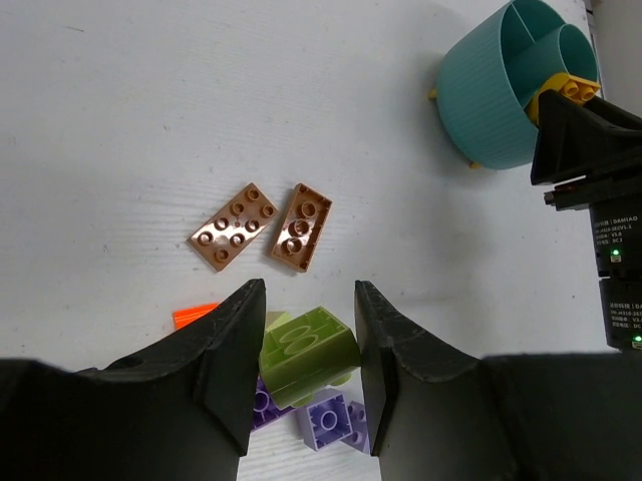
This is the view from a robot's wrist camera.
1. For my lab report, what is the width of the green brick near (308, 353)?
3.3 centimeters
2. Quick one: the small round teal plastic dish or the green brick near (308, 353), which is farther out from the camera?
The small round teal plastic dish
